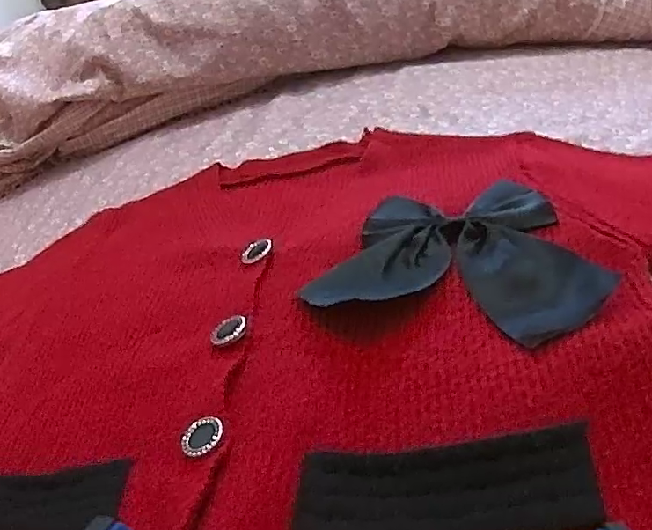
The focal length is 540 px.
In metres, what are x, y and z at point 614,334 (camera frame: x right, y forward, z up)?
(0.126, 0.211, -0.026)

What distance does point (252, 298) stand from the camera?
0.30m

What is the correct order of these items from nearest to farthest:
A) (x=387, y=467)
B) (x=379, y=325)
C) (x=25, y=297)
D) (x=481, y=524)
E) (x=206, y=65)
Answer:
(x=481, y=524) → (x=387, y=467) → (x=379, y=325) → (x=25, y=297) → (x=206, y=65)

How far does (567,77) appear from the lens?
1.768 ft

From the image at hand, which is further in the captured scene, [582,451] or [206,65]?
[206,65]

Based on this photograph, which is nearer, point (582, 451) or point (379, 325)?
point (582, 451)

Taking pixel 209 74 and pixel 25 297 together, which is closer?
pixel 25 297

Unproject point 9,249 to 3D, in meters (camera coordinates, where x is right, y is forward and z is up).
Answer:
(-0.339, 0.510, 0.031)

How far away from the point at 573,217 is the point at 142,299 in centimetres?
26.8

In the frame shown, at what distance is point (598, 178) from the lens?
1.066 ft

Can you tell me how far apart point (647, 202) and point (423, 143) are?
7.29 inches

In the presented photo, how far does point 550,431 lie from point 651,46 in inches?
27.01

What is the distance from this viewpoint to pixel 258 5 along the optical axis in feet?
1.93

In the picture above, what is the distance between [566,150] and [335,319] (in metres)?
0.23

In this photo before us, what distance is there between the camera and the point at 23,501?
21.8 centimetres

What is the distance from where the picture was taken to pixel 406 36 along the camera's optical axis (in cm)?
61.6

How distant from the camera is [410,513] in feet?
0.58

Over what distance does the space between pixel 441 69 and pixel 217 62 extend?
261mm

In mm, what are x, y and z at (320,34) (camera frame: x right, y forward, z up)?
(-9, 608, 279)

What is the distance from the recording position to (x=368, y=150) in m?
0.42

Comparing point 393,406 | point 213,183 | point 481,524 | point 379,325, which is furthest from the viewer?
point 213,183

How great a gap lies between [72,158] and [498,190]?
0.59m

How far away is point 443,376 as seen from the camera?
0.749ft
